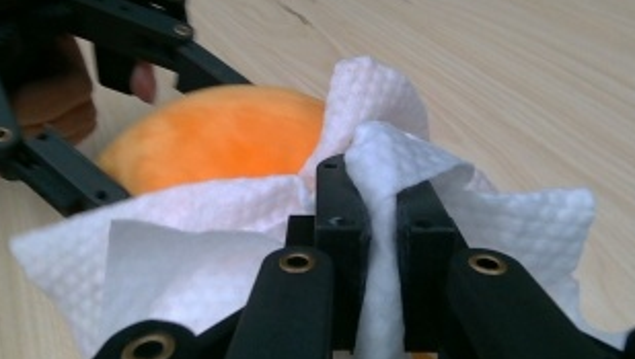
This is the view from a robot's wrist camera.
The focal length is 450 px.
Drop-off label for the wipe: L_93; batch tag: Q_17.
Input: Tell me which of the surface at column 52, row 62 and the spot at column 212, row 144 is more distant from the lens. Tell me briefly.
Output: The more distant is the surface at column 52, row 62.
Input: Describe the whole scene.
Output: A black gripper in the foreground pinches a crumpled, textured white sheet above a light wood-grain surface. Behind the sheet is a rounded, soft-looking orange object, with another black mechanical gripper and part of a hand at the upper left.
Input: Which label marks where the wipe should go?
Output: L_93
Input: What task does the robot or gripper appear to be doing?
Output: It appears to be handling a white wipe next to a rounded orange object, perhaps to wipe it or the table.
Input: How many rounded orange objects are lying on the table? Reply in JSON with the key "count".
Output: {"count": 1}
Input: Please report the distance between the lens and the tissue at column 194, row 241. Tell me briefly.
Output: Maybe 9.4 cm.
